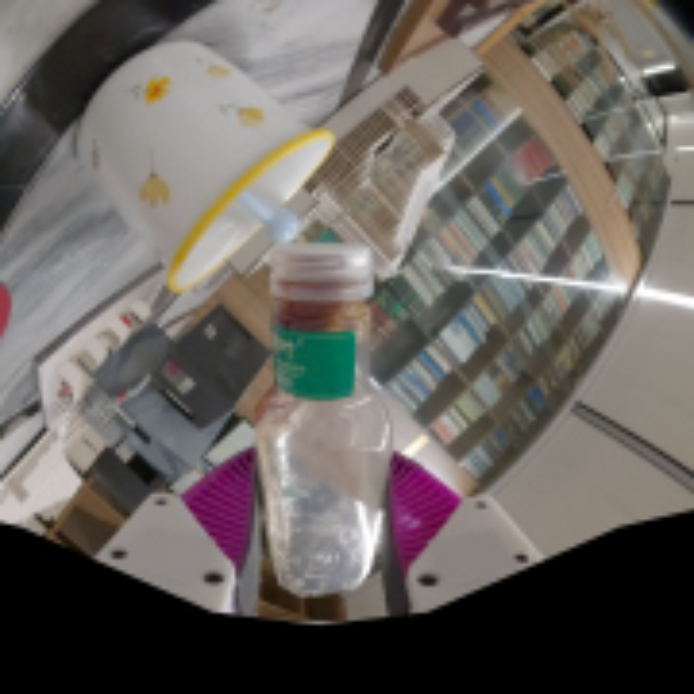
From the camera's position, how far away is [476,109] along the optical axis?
181.0 centimetres

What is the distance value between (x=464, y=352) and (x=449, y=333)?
0.640ft

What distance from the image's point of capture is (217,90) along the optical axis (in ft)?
0.289

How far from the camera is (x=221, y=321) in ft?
1.295

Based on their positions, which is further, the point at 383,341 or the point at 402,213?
the point at 383,341

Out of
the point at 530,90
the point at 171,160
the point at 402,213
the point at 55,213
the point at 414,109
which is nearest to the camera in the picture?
the point at 171,160

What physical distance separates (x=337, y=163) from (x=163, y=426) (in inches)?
16.80

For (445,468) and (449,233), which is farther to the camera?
(445,468)

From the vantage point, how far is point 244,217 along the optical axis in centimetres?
16.6

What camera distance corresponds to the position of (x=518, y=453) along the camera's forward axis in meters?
2.614

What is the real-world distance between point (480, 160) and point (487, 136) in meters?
0.217

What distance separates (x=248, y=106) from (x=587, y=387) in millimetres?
3402

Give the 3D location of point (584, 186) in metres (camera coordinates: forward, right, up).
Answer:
(2.080, 2.083, 1.291)

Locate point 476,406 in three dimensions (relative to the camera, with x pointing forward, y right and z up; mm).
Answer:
(2370, 967, -456)

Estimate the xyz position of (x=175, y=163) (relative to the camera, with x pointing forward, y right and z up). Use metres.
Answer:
(0.090, -0.057, 0.060)

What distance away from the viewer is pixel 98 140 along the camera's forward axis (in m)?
0.087

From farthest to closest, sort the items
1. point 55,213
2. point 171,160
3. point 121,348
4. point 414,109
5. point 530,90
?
point 530,90 → point 414,109 → point 121,348 → point 55,213 → point 171,160

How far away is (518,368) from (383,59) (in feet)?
8.146

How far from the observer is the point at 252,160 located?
0.296 feet

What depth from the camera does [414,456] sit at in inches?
93.28

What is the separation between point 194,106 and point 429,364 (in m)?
2.212

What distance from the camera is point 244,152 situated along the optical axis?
0.296 ft

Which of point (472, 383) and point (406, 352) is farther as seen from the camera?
point (472, 383)
